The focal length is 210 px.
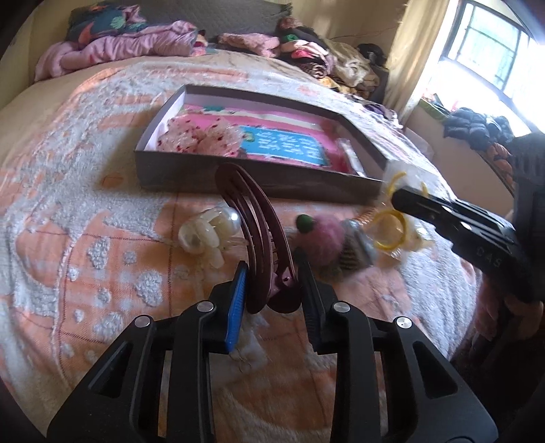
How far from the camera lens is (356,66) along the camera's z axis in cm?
129.6

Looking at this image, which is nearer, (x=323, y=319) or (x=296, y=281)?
(x=323, y=319)

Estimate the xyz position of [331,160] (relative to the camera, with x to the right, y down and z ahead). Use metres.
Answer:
(0.083, -0.078, 0.277)

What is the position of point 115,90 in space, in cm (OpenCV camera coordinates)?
(-35.5, -28.8, 31.0)

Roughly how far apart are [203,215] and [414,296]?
20.4cm

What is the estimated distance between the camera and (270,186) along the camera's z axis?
18.2 centimetres

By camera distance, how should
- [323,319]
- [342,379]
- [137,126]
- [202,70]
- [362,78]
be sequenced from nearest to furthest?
1. [342,379]
2. [323,319]
3. [137,126]
4. [202,70]
5. [362,78]

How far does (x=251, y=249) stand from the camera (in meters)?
0.119

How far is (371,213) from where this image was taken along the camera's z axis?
0.647ft

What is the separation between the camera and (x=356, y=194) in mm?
210

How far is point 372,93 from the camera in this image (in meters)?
1.477

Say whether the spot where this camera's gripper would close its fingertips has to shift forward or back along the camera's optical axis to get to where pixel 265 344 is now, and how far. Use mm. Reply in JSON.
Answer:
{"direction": "back", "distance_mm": 20}

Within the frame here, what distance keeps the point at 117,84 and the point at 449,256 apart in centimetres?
76.3

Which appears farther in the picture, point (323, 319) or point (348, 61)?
point (348, 61)

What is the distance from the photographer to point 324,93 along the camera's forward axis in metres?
0.669

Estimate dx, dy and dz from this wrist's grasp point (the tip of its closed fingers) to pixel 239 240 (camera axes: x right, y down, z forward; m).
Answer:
(-0.022, -0.018, 0.016)

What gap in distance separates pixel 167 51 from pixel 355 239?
1.232 meters

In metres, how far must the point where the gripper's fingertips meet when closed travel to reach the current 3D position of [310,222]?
0.044

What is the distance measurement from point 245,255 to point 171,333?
0.282 ft

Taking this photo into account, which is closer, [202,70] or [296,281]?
[296,281]

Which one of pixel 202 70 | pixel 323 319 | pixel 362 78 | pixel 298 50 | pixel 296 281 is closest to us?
pixel 323 319

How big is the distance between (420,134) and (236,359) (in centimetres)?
193.9

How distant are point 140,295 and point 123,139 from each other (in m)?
0.195

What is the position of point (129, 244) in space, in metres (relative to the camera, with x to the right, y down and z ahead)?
(-0.098, 0.019, 0.121)

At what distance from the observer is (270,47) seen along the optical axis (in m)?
1.221

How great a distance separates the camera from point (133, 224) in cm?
13.1

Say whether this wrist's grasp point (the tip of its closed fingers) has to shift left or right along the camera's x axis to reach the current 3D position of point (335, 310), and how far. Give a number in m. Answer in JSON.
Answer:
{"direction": "right", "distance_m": 0.025}
